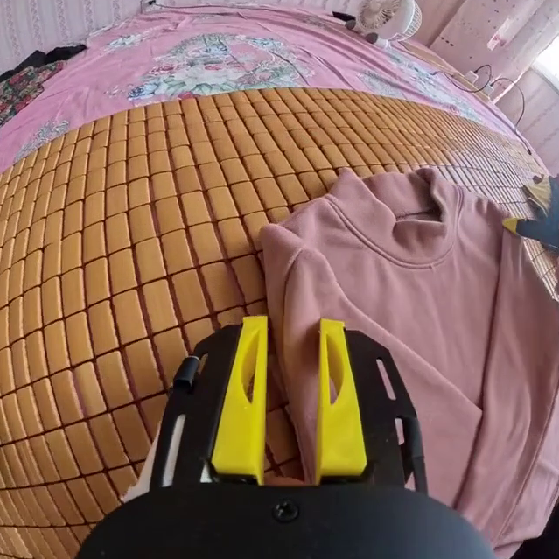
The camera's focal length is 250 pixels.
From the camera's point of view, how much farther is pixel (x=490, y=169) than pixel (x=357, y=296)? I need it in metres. Around 0.189 m deeper.
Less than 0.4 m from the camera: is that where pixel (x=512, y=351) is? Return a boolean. True
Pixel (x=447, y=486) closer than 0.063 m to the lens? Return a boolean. False
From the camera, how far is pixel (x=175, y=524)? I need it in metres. Roughly 0.034 m.
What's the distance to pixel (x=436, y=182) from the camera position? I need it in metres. I'd say 0.255 m.
